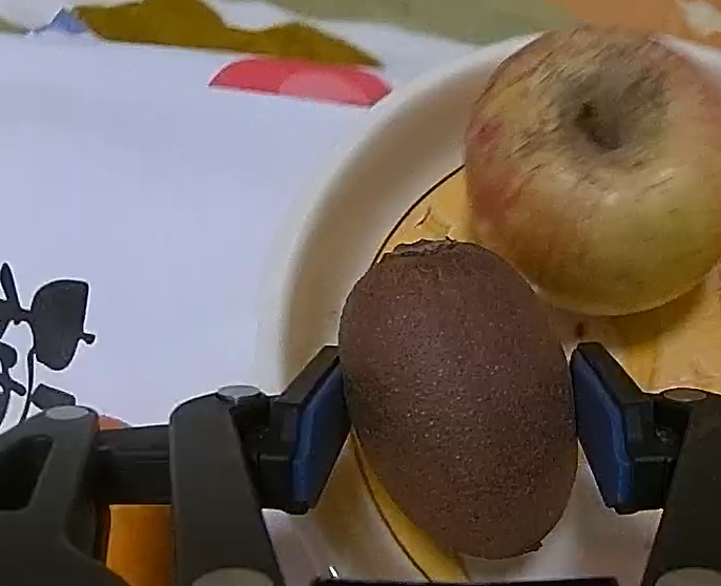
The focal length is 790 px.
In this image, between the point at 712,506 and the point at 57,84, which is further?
the point at 57,84

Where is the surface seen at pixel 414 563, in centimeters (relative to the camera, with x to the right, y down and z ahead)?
(1.2, 6.6, 18.2)

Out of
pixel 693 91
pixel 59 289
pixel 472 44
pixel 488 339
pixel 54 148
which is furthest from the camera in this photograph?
pixel 472 44

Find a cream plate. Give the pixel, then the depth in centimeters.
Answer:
(334, 193), 19.9 centimeters

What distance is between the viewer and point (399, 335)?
14.2cm

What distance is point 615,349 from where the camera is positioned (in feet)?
0.684

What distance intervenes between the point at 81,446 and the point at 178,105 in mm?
180

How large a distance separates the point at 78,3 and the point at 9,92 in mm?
324

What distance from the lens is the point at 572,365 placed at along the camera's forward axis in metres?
0.147

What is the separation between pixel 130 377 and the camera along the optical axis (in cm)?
21.2

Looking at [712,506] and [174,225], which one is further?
[174,225]

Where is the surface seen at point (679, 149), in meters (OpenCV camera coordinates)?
(0.072, -0.031, 0.164)

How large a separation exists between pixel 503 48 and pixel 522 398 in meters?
0.117

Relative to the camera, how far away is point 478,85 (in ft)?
0.704

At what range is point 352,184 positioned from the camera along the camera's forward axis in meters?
0.203

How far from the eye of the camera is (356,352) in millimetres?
147

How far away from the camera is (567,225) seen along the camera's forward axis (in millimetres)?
168

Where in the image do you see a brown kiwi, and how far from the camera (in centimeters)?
(460, 398), 13.8 centimeters

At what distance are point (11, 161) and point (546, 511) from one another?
0.199 metres
